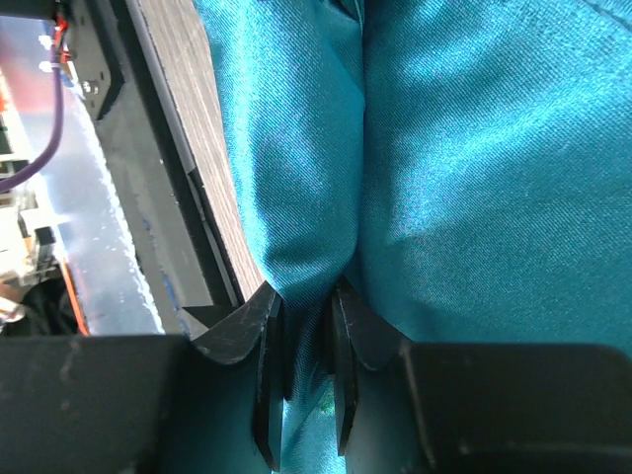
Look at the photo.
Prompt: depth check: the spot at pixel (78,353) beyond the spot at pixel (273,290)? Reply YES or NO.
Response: NO

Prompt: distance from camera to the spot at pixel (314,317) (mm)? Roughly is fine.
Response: 124

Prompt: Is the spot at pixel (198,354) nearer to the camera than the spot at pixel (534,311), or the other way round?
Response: spot at pixel (198,354)

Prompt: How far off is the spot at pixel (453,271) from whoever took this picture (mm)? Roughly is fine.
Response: 115

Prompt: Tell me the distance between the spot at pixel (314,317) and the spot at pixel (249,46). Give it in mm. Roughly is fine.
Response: 81

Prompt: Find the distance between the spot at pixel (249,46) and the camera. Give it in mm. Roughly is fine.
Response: 101

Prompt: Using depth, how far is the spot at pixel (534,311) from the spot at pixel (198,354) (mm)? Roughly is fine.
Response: 94

